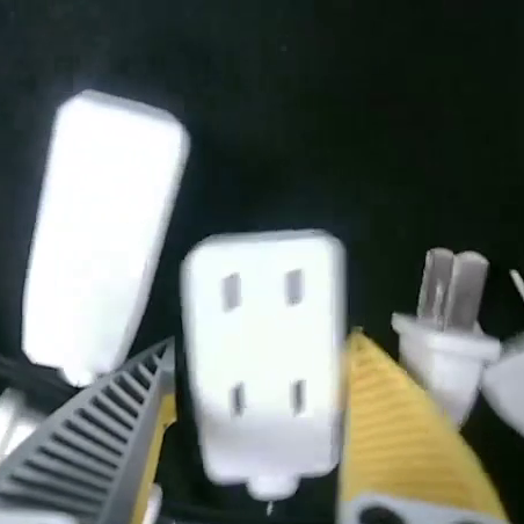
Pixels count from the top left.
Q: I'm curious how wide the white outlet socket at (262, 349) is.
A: 1.2 in
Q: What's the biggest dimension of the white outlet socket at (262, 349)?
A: 2.2 in
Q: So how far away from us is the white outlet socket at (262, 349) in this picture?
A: 4.0 in
